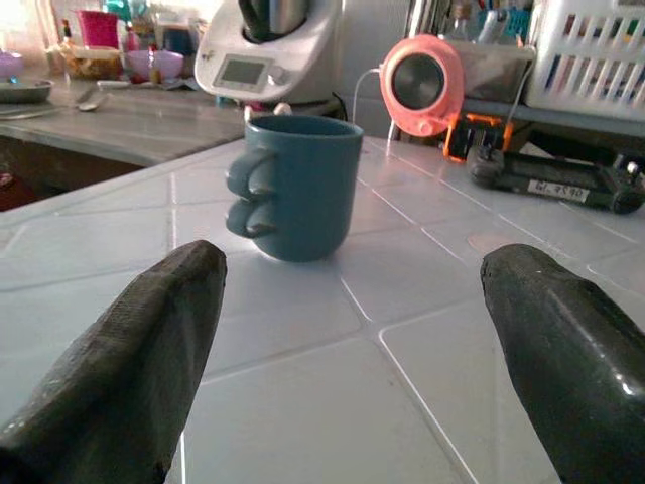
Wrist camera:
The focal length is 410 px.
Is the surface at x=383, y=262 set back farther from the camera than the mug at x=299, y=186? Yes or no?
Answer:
Yes.
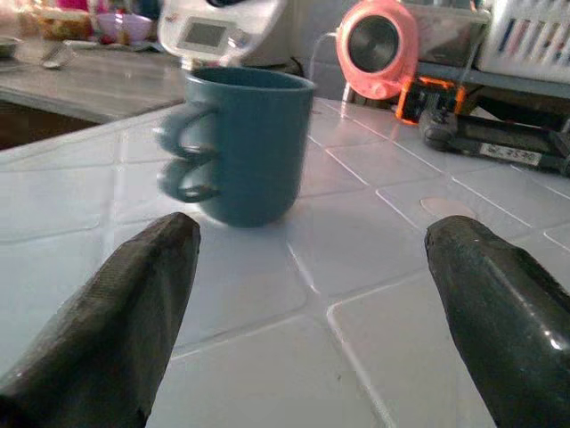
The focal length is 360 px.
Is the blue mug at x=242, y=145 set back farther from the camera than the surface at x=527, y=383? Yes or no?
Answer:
Yes.
